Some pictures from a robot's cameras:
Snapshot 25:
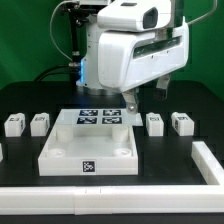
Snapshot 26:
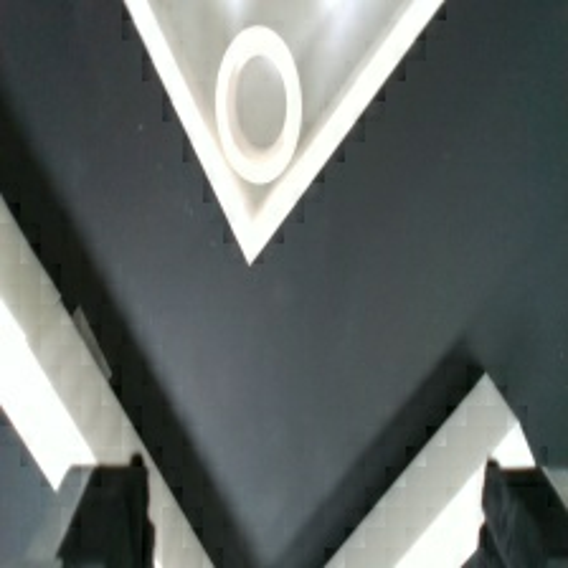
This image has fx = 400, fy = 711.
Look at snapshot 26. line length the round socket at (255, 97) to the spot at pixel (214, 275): 0.051m
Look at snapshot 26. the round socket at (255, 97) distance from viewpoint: 0.175m
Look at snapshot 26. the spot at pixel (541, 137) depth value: 0.187m
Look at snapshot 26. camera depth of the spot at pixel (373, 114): 0.182m
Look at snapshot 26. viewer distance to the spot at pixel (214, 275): 0.191m
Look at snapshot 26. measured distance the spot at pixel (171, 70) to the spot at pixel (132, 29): 0.038m
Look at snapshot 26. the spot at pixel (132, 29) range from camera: 0.172m
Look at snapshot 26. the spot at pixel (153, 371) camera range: 0.198m
